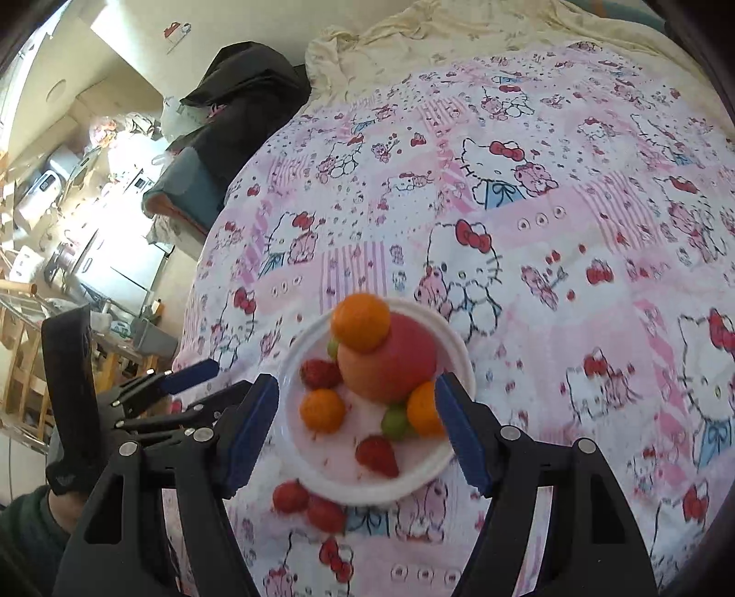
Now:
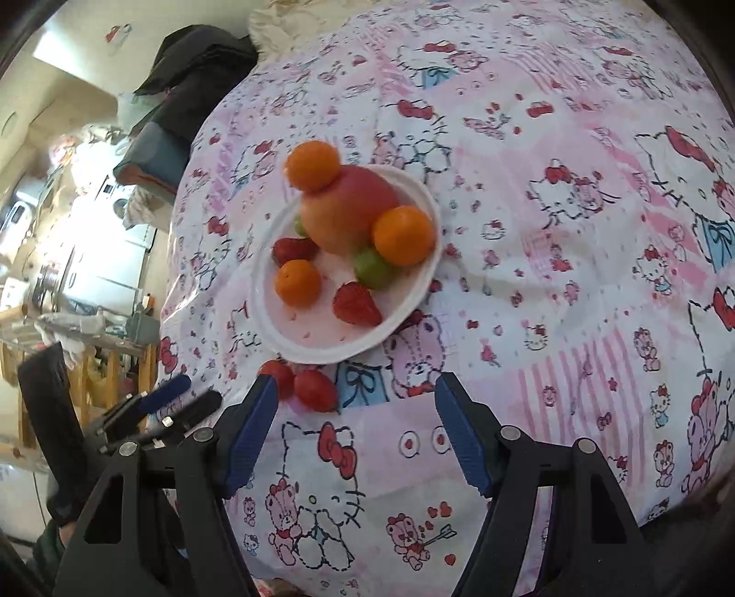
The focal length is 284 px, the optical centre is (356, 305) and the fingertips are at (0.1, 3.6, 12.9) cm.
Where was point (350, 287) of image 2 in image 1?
[374, 440]
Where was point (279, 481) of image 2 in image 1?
[279, 568]
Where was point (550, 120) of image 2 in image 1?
[606, 291]
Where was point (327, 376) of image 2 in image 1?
[338, 505]
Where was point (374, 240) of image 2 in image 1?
[407, 409]
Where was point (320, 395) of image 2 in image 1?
[329, 518]
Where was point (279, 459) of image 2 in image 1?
[281, 552]
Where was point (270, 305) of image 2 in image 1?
[292, 422]
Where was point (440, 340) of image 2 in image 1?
[445, 502]
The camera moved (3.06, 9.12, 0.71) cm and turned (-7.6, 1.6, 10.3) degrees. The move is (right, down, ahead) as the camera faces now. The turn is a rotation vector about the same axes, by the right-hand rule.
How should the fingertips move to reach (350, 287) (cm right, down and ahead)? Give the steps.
Match in image 1: (374, 440)
Lens distortion: too large to triangulate
Estimated depth ≈ 21.5 cm
Right of the camera = (x − centre x) × depth / focal length = (350 − 356) × 21.5 / 284 = -0.5 cm
Down from the camera = (y − centre y) × depth / focal length = (287 − 305) × 21.5 / 284 = -1.4 cm
Offset = (right, down, depth) − fingertips = (-0.5, -1.4, 21.5) − (0.1, 3.6, 12.9) = (-0.6, -5.0, 8.6) cm
Would the fingertips close on that exact spot? no
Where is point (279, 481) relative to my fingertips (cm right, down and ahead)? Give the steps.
Match in image 1: (279, 568)
Lens distortion: too large to triangulate
Estimated depth ≈ 20.4 cm
Right of the camera ≈ -6.6 cm
Down from the camera ≈ 15.1 cm
Offset = (right, down, depth) − fingertips = (-6.6, 15.1, 20.4) − (0.1, 3.6, 12.9) = (-6.7, 11.5, 7.5) cm
Would the fingertips close on that exact spot? no
